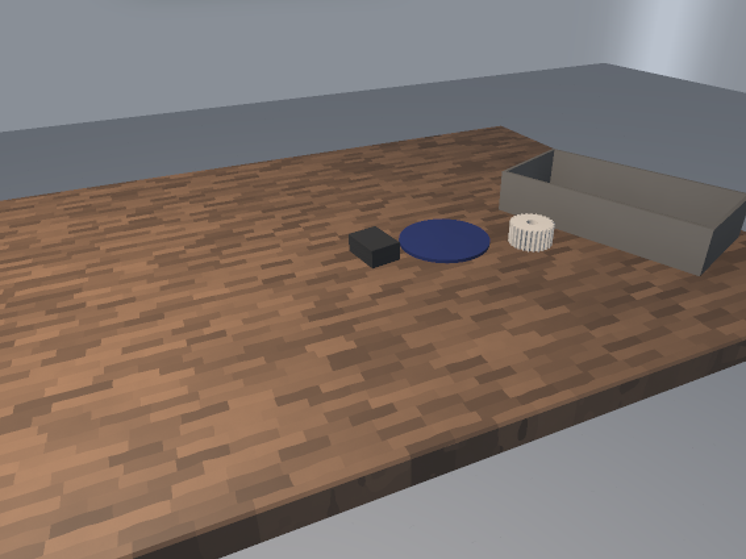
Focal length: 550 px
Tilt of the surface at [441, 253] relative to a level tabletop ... 1 deg
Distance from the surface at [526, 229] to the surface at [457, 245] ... 2.9 inches
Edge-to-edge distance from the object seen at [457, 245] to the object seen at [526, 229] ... 0.8 inches
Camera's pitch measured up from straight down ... 59 deg
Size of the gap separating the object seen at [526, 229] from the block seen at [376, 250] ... 4.9 inches
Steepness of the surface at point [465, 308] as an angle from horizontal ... 0 deg
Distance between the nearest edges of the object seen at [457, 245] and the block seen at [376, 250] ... 0.6 inches
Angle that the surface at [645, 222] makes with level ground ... 90 deg
